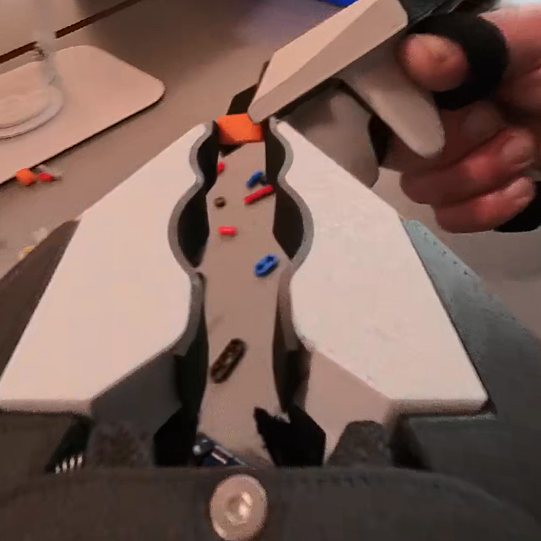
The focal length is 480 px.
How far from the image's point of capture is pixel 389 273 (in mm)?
86

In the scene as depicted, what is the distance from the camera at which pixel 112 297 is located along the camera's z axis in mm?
79

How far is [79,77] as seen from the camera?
42.2 cm

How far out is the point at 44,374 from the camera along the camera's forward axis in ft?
0.225

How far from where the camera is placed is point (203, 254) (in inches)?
11.22

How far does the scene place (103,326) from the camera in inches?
2.94

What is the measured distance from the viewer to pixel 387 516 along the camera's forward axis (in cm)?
5.5

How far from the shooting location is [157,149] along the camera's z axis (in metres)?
0.350
